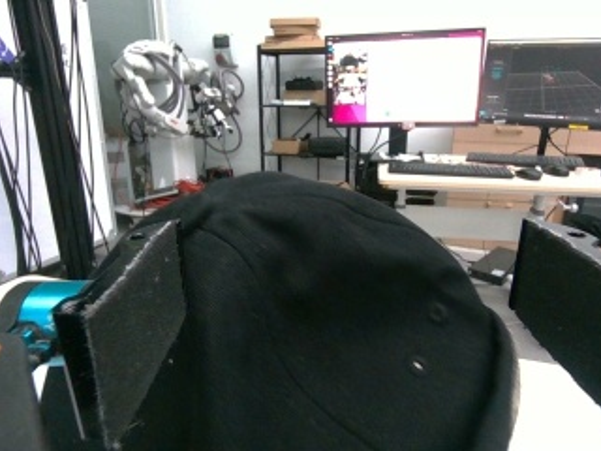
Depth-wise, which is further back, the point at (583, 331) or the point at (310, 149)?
the point at (310, 149)
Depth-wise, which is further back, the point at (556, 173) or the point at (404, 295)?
the point at (556, 173)
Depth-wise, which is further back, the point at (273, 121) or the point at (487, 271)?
the point at (273, 121)
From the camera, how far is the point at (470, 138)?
2.31 metres
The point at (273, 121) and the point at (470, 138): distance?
1.60 metres
